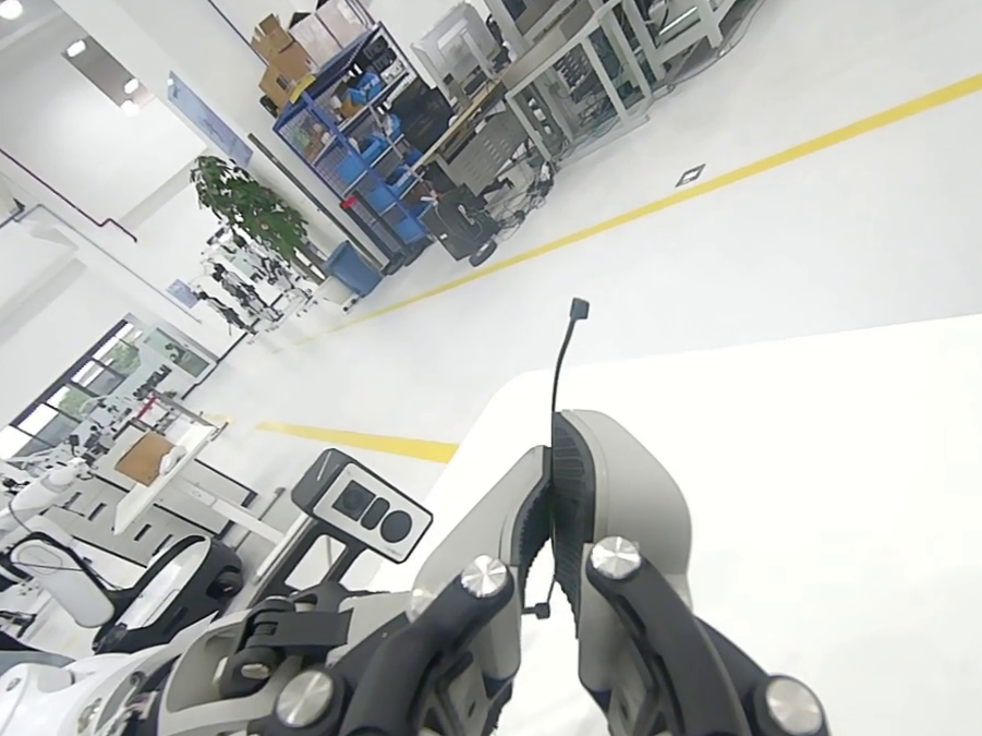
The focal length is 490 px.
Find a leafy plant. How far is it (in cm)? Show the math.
Position in the image: (228, 189)
Endpoints: (237, 231), (268, 188)
Size in the image = sqrt((268 - 237)^2 + (231 - 188)^2) = 53 px
Real size: about 54.0 cm
Distance from the camera = focal length * real size / size in the image = 490 * 54.0 / 53 = 499.2 cm
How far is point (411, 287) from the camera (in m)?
4.350
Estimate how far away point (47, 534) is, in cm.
211.1
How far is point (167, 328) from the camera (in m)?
5.707
